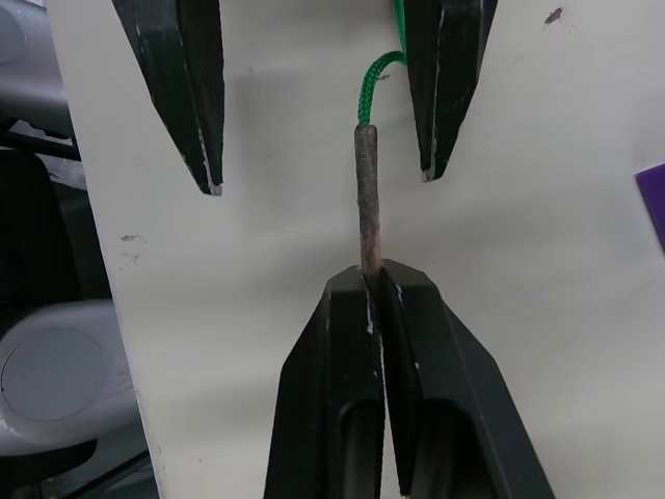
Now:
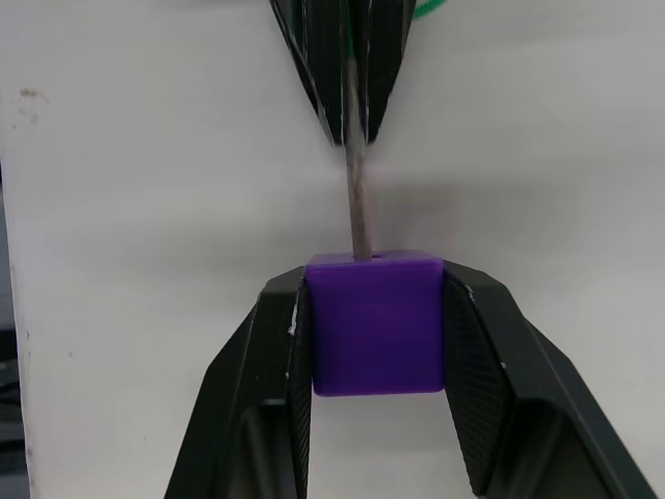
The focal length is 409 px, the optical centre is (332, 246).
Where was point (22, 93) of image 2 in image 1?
[123, 238]
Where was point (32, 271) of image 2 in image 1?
[155, 391]
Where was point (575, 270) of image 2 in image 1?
[624, 297]
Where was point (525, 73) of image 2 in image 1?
[539, 140]
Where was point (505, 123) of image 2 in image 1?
[533, 184]
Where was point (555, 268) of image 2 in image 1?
[607, 299]
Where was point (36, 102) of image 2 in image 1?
[135, 244]
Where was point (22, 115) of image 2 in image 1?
[125, 258]
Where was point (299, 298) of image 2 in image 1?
on the gripper
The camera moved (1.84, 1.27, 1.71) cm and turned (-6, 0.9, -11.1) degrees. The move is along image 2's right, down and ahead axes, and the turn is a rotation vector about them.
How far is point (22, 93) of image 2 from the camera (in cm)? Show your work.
In image 1: (123, 238)
Lens distortion: small
With the camera's turn undone = (123, 238) rotated by (6, -0.9, 11.1) degrees = (122, 153)
Disparity in x = 122 - 22 = 100 px
Pixels from centre = 122 - 332 = -210 px
Depth = (focal length * move right - pixels from centre * move ahead) / disparity = (409 * 1.84 - (-210) * 1.71) / 100 = (752.56 - (-359.1)) / 100 = 1111.66 / 100 = 11.1 cm
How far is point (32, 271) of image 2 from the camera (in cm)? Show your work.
In image 1: (155, 391)
Lens distortion: small
With the camera's turn undone = (155, 391) rotated by (6, -0.9, 11.1) degrees = (132, 309)
Disparity in x = 132 - 32 = 100 px
Pixels from centre = 132 - 332 = -200 px
Depth = (focal length * move right - pixels from centre * move ahead) / disparity = (409 * 1.84 - (-200) * 1.71) / 100 = (752.56 - (-342)) / 100 = 1094.56 / 100 = 10.9 cm
